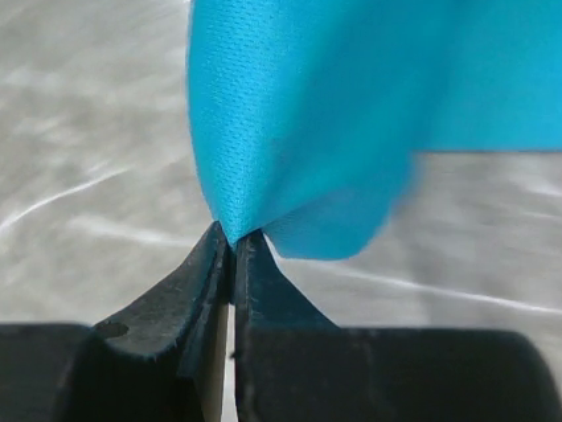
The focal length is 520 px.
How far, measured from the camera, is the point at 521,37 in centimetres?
22.5

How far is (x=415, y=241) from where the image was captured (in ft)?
0.88

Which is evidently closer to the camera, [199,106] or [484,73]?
[199,106]

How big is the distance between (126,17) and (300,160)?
18.9 centimetres

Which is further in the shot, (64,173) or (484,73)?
(64,173)

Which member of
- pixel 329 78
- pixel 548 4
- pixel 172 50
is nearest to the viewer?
pixel 329 78

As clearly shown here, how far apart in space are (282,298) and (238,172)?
0.142ft

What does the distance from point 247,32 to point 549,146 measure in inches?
7.10

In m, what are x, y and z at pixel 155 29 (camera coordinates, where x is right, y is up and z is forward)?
(-0.069, 0.099, 0.275)

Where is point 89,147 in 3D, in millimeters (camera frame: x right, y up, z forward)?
(-113, 37, 299)

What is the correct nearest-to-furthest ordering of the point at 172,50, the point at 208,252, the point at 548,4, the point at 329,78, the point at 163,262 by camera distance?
the point at 208,252 < the point at 329,78 < the point at 548,4 < the point at 172,50 < the point at 163,262

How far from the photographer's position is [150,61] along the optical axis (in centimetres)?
28.0

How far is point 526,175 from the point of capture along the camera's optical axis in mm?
250

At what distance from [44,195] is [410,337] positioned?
0.32m

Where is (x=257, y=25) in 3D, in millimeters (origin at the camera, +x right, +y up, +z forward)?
(-6, 43, 118)

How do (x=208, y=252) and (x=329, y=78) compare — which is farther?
(x=329, y=78)

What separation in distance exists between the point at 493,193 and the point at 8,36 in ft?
0.94

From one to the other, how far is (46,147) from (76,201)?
3.8cm

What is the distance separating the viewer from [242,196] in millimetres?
128

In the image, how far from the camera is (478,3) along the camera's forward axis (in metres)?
0.22

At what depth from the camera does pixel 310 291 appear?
28.7cm

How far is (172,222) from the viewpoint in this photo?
297mm

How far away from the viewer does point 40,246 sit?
12.64 inches
